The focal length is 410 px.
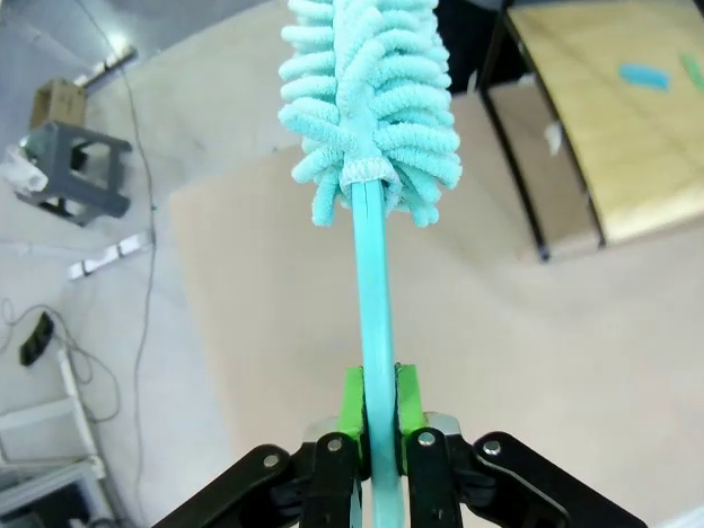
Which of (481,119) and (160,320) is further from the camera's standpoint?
(160,320)

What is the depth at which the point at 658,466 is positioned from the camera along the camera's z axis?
0.354 meters

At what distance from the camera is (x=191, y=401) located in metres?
1.363

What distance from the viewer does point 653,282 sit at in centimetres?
37.5

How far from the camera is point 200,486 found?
133.3cm

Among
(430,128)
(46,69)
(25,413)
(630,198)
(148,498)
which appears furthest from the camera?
(46,69)

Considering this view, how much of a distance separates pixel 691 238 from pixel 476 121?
300 millimetres

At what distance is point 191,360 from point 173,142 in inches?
33.07

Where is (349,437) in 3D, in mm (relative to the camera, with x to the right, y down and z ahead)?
(-1, 48, 108)

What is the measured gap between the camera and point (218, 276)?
453 mm

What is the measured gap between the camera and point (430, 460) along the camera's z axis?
0.309ft

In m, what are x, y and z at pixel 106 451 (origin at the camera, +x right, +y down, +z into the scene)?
(-1.062, 0.803, 1.413)

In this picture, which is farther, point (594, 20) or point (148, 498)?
point (148, 498)

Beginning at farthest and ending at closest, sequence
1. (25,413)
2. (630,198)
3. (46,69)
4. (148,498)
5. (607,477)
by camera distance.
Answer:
(46,69), (148,498), (25,413), (607,477), (630,198)

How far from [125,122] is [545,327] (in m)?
1.794

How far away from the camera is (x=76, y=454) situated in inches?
55.19

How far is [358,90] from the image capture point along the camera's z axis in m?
0.119

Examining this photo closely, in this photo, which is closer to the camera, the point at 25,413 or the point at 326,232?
the point at 326,232

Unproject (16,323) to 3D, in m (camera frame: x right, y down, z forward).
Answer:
(-1.685, 0.285, 1.546)

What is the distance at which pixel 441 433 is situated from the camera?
0.347ft

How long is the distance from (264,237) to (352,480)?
1.241 ft

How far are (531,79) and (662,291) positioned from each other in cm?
28.9

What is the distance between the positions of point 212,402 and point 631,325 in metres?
1.329
